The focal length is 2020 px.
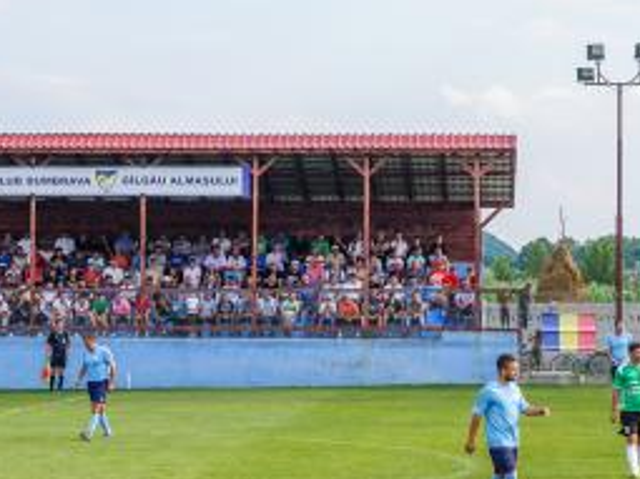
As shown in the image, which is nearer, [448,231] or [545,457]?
[545,457]

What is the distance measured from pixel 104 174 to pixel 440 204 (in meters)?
12.0

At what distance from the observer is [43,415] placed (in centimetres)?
4161

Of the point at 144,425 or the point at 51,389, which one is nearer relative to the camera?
the point at 144,425

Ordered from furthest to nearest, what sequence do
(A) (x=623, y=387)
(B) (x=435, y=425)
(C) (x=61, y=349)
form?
(C) (x=61, y=349) → (B) (x=435, y=425) → (A) (x=623, y=387)

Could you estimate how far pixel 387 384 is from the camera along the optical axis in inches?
2235

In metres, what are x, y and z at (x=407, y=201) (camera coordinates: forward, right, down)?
(65.50, 2.82, -1.21)

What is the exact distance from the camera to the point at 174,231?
6435 centimetres

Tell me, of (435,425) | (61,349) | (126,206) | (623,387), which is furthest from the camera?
(126,206)

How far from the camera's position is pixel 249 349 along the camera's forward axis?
57.1m

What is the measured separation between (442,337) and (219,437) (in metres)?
24.0

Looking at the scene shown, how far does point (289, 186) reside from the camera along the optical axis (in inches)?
2506

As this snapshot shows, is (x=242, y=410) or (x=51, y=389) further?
(x=51, y=389)

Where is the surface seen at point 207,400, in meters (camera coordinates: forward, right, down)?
(48.33, -2.70, 3.85)

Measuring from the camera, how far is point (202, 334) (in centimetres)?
5733

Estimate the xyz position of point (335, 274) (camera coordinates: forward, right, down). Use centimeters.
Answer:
(5990, 44, 104)

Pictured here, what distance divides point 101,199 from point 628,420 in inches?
1506

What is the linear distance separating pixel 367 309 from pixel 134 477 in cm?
3209

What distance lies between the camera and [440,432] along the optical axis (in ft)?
116

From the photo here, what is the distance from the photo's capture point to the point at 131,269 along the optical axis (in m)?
61.4

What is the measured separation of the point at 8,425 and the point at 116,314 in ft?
63.7

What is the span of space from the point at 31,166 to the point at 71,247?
10.8ft

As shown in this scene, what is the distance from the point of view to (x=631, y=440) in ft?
86.4
